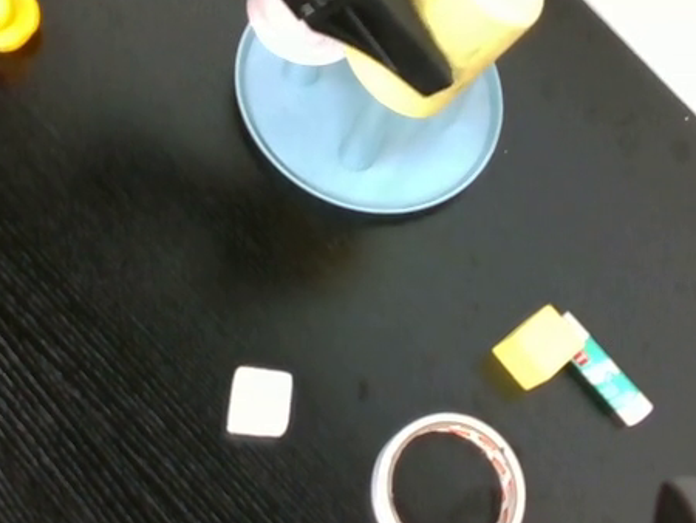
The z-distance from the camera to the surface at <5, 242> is 0.57m.
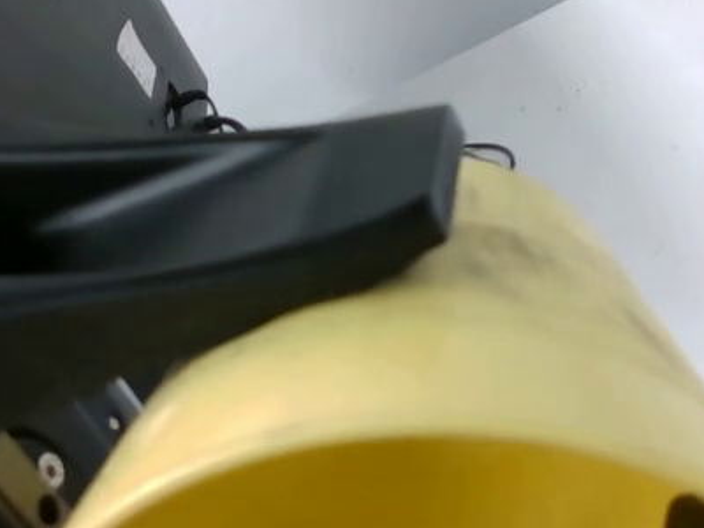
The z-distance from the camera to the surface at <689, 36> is 0.83m.
